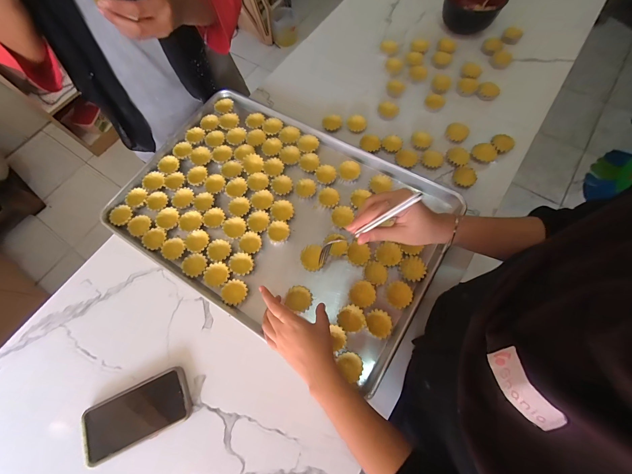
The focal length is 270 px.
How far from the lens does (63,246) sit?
4.473ft

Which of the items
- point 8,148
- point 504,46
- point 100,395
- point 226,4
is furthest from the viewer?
point 8,148

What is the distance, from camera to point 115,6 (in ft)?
1.159

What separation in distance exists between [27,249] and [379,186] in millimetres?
1760

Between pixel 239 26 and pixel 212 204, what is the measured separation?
1.973 m

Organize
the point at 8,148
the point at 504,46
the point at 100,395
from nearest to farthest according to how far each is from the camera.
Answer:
the point at 100,395 < the point at 504,46 < the point at 8,148

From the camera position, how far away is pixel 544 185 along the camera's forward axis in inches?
56.08

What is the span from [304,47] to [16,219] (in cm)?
174.6

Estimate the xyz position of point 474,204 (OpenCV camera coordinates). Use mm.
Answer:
(297, -61, 503)

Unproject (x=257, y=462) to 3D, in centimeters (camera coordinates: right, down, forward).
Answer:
(-8.6, 33.3, 39.7)

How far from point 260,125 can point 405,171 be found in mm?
337

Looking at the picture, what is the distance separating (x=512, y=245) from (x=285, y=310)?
31.6 centimetres

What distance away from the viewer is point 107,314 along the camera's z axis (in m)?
0.485

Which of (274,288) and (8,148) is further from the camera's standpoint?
(8,148)

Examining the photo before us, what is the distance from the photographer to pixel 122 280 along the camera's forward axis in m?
0.503

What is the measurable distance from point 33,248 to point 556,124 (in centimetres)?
271.5

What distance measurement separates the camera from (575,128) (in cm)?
136.9

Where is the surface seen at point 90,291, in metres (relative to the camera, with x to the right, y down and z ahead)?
(-0.418, 0.101, 0.498)

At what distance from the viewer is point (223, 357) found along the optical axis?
0.455 metres

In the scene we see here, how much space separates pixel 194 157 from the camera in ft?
1.903

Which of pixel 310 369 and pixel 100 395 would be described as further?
pixel 100 395

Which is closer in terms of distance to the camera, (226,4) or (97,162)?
(226,4)

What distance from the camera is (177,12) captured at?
0.456 metres
